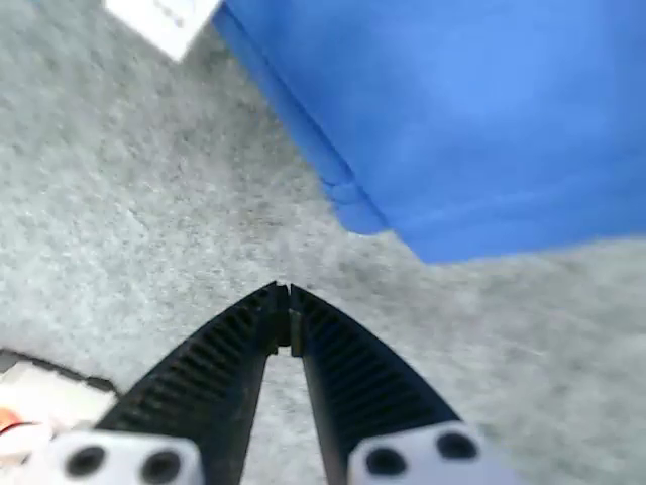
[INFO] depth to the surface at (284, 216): 135 mm
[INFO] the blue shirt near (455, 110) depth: 103 mm
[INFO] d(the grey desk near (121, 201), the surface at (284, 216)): 54 mm
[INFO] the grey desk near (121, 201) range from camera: 147 mm
